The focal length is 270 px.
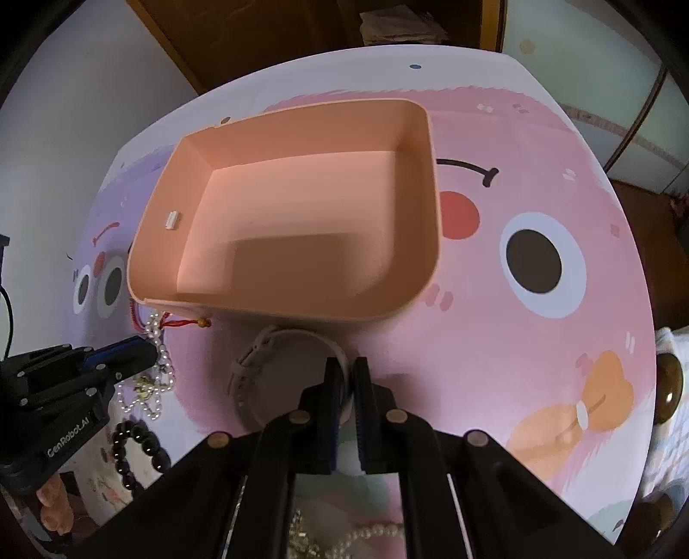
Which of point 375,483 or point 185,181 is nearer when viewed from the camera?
point 375,483

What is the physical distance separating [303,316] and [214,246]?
0.370 feet

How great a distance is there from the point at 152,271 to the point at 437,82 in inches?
11.45

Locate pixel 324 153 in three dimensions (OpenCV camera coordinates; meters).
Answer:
(-0.014, -0.102, 0.168)

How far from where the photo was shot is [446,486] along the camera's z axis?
0.05m

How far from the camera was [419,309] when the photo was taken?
133 millimetres

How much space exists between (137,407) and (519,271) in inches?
11.49

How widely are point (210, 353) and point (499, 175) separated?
22.5cm

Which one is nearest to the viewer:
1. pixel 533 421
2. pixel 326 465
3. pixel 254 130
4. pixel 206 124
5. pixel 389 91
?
pixel 326 465

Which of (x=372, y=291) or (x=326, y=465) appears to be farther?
(x=372, y=291)

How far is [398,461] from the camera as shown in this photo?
0.220ft

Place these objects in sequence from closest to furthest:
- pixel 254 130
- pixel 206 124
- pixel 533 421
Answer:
pixel 533 421 < pixel 254 130 < pixel 206 124

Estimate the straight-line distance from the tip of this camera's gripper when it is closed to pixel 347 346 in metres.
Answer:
0.01

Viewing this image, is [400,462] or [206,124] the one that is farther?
[206,124]

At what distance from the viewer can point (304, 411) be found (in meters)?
0.08

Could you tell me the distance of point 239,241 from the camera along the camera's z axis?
0.536 feet

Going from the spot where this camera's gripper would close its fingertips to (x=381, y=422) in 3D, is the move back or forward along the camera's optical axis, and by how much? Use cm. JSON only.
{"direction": "back", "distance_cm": 5.0}

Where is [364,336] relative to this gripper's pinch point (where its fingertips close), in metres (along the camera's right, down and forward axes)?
(0.009, -0.015, 0.006)

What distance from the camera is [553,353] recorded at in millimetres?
111

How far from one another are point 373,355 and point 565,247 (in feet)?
0.46

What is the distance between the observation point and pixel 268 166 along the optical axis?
176 mm

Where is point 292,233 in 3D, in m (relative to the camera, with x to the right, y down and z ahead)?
(-0.032, -0.038, 0.157)

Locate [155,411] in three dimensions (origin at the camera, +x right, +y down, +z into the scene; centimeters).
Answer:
(-14.4, 8.8, 14.8)

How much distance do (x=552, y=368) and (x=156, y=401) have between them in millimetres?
264

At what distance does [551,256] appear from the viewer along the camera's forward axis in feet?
0.41

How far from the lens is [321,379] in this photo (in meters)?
0.13

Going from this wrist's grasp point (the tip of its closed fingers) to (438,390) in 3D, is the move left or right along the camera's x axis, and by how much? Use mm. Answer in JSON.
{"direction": "right", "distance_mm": 46}
